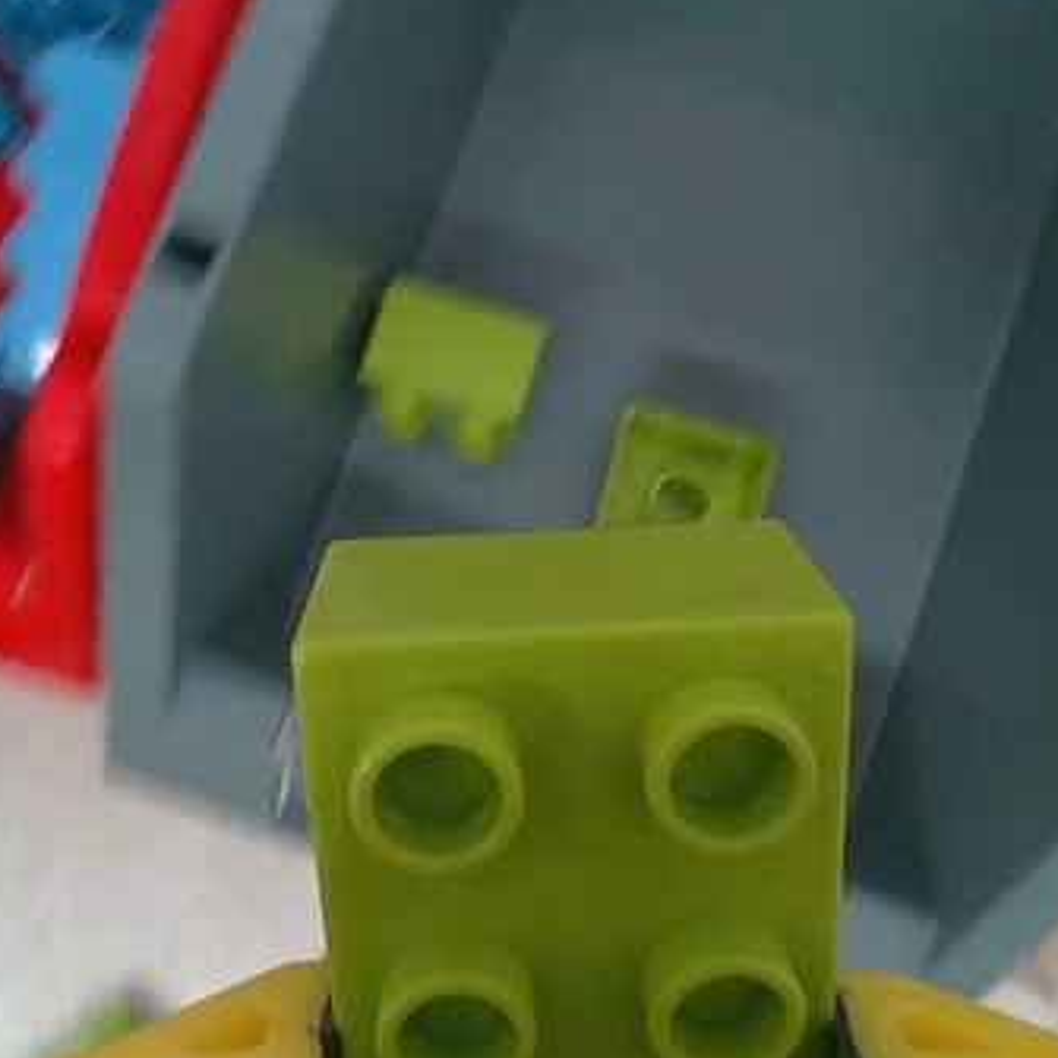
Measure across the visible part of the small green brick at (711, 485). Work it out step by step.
Physical size ≈ 3.1 cm
Endpoints: (613, 461), (767, 499)
Apparent size = √((767 − 613)² + (499 − 461)²) = 159 px
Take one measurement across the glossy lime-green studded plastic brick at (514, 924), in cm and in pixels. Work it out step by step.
Physical size ≈ 3.1 cm
Endpoints: (327, 927), (836, 919)
Apparent size = √((836 − 327)² + (927 − 919)²) = 509 px
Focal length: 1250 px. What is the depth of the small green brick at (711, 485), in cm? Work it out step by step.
Distance from the camera = focal length × physical size ÷ apparent size = 1250 × 3.1 ÷ 159 = 24.4 cm
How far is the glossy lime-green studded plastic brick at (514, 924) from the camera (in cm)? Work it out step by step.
Distance from the camera = focal length × physical size ÷ apparent size = 1250 × 3.1 ÷ 509 = 7.6 cm
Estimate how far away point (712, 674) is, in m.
0.070
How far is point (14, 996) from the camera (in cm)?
25.6
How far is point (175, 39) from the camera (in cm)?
19.7
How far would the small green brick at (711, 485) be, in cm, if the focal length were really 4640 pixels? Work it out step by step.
Distance from the camera = focal length × physical size ÷ apparent size = 4640 × 3.1 ÷ 159 = 90.5 cm
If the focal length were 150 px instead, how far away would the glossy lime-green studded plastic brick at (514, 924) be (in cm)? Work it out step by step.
Distance from the camera = focal length × physical size ÷ apparent size = 150 × 3.1 ÷ 509 = 0.9 cm
